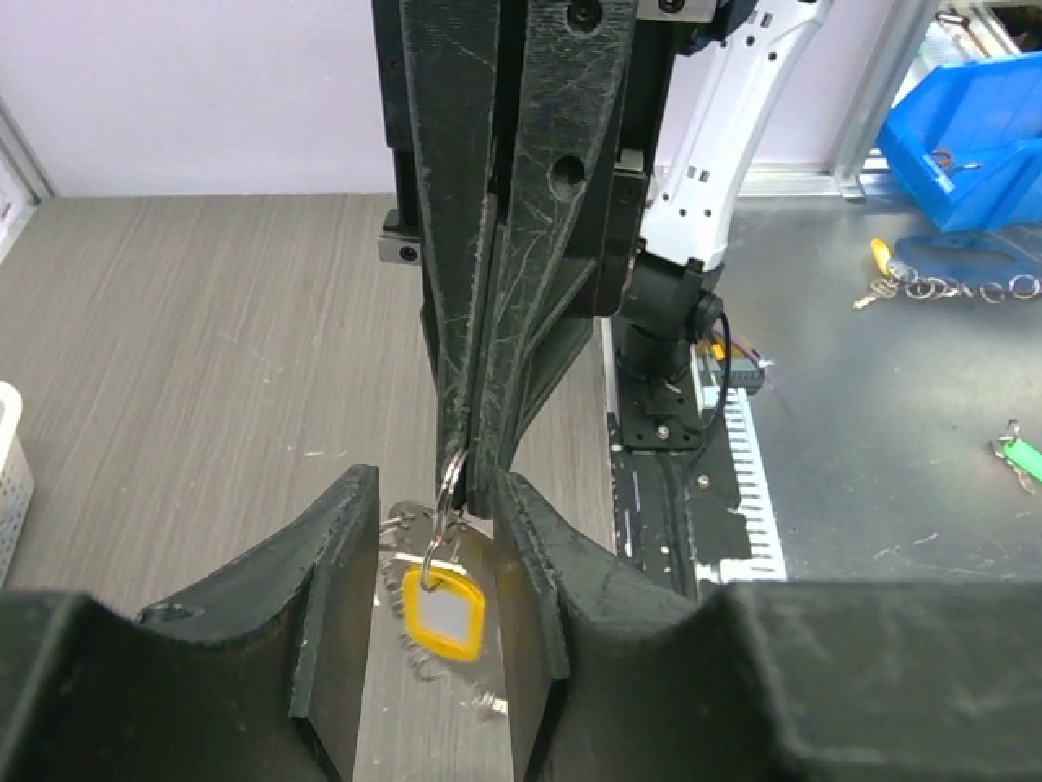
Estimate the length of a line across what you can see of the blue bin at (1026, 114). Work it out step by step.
True span ~ 17.8 cm
Edge pixels: (1002, 59), (1021, 221)
Apparent span = sqrt((1021 - 1002)**2 + (221 - 59)**2) = 163 px
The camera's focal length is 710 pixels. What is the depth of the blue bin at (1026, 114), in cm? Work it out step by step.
Distance from the camera = focal length * true span / apparent span = 710 * 17.8 / 163 = 77.5 cm
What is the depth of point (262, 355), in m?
0.723
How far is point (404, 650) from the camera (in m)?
0.530
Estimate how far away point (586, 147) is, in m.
0.155
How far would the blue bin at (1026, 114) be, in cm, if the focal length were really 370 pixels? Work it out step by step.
Distance from the camera = focal length * true span / apparent span = 370 * 17.8 / 163 = 40.4 cm
